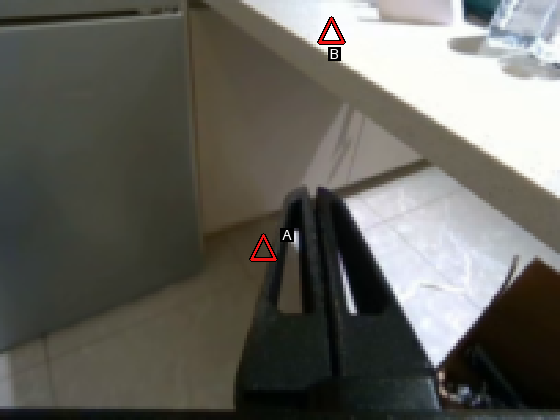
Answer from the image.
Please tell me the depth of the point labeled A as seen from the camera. 1316 mm
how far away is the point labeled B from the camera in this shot 546 mm
